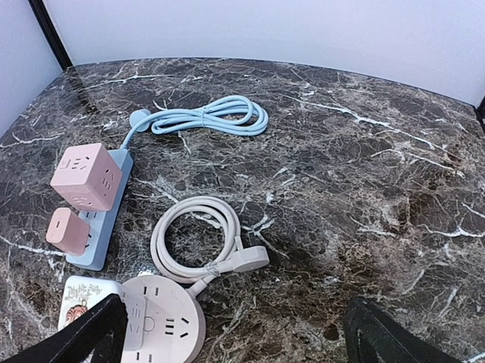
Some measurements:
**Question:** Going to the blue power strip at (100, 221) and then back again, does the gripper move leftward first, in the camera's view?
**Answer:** Yes.

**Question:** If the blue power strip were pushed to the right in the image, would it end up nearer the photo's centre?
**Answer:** Yes.

